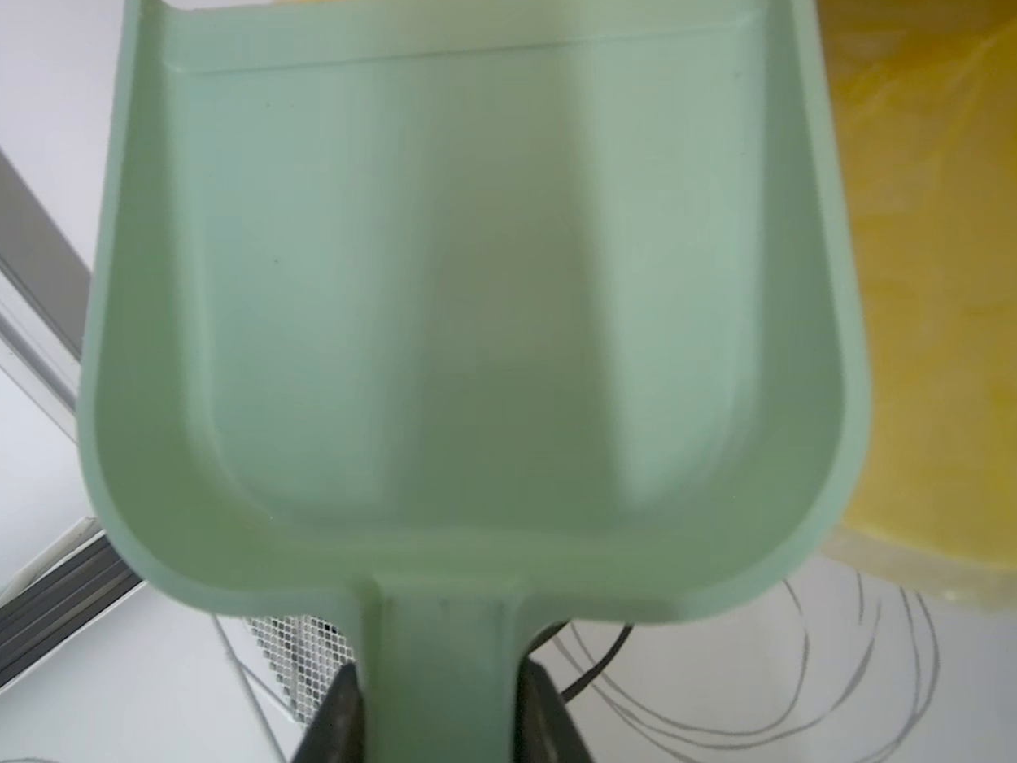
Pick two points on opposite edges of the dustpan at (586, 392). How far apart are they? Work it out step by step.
True span ≈ 13.6 cm
Edge pixels: (79, 447), (865, 362)
Span in the image = √((865 - 79)² + (447 - 362)²) = 791 px
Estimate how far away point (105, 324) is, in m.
0.107
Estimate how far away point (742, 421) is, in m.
0.111
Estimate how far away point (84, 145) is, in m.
0.299
